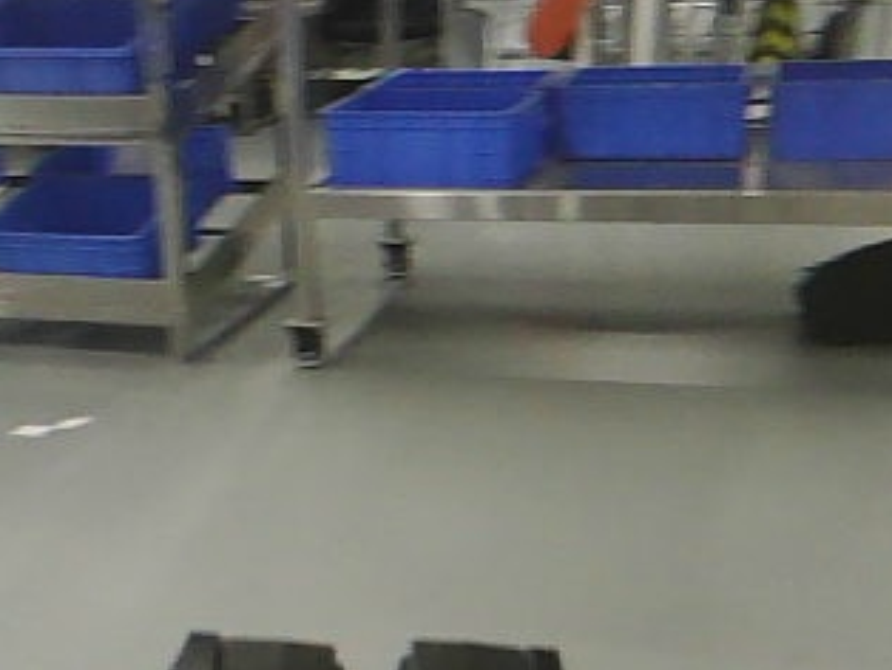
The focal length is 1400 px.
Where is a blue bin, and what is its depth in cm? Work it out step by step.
Pixel: (680, 109)
Edge pixels: (558, 113), (742, 113)
Size in the image = 742 - 558 = 184 px
Actual size ~ 38.3 cm
Depth = focal length * actual size / size in the image = 1400 * 38.3 / 184 = 291.4 cm
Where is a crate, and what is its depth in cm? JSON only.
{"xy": [862, 109], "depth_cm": 286.0}
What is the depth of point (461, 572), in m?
2.086
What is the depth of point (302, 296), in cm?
296.4
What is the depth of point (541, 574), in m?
2.063
